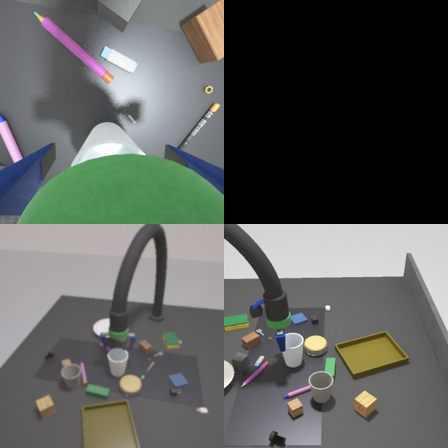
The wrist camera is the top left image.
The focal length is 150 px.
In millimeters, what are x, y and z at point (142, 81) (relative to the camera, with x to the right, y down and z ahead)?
(43, -45, 226)

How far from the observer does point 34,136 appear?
232mm

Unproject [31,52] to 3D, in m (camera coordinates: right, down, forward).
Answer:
(-0.114, -0.085, 0.205)

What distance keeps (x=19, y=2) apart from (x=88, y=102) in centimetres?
16.1

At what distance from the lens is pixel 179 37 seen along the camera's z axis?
21.6 cm

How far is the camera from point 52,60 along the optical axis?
21.0cm

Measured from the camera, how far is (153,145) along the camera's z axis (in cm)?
24.9

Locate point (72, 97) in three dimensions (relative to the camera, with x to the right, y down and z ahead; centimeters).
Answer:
(-6.0, -2.2, 22.3)

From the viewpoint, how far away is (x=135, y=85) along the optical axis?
0.741 feet

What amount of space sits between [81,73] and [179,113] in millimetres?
158

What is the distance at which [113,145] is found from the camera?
0.240 m

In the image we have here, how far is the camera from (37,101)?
0.220 m

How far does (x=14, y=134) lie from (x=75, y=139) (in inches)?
3.84

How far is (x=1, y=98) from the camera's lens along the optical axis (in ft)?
0.707

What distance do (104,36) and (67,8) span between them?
0.062 metres

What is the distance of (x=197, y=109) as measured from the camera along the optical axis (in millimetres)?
241
